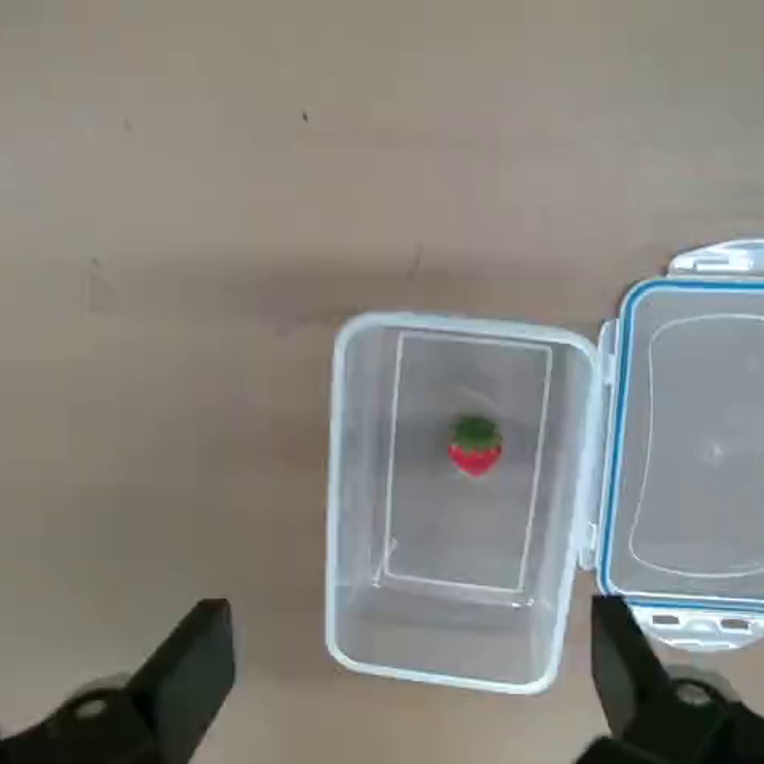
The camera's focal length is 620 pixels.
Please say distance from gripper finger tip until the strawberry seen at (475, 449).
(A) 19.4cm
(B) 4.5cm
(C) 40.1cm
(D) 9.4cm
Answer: A
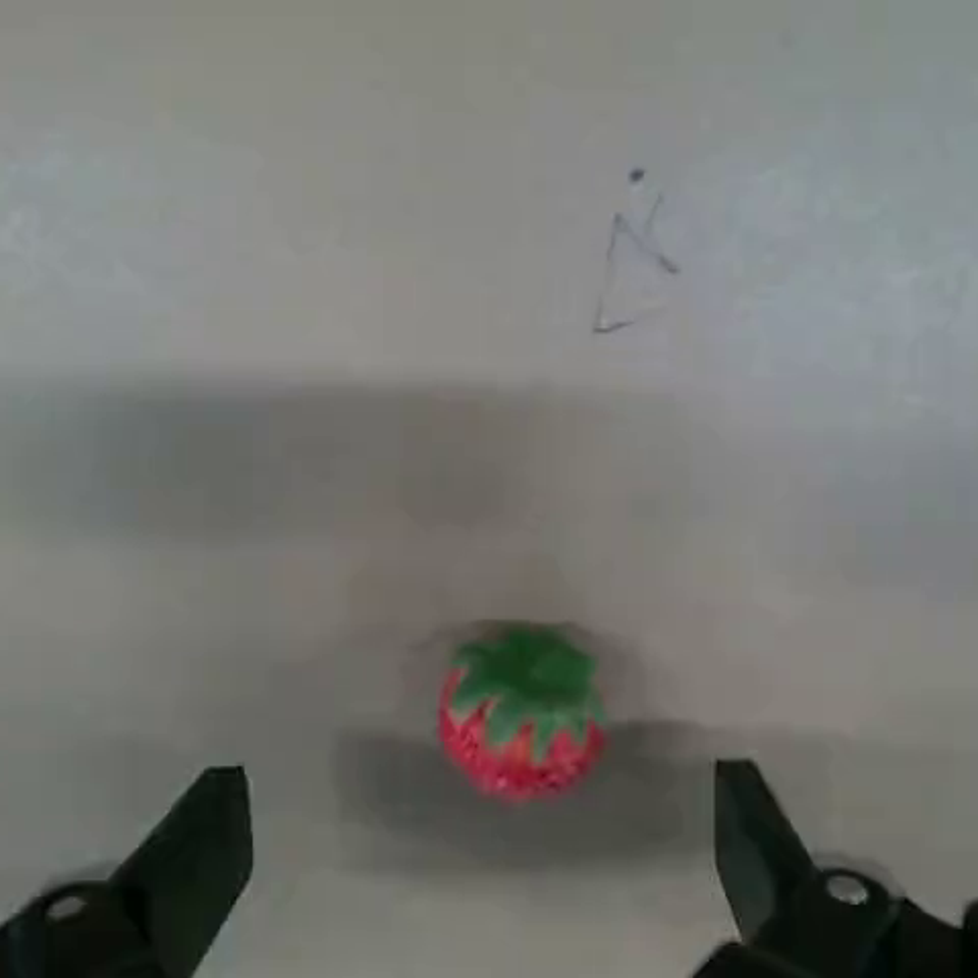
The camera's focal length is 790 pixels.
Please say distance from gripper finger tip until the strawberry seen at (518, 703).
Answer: 1.8cm.
